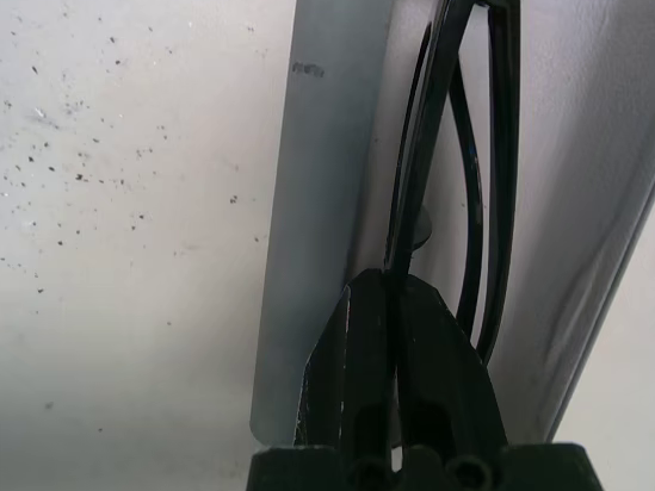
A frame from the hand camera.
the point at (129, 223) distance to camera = 14.4 centimetres
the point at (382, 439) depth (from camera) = 7.6 centimetres
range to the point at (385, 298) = 11.1 centimetres
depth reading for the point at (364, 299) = 10.9 centimetres
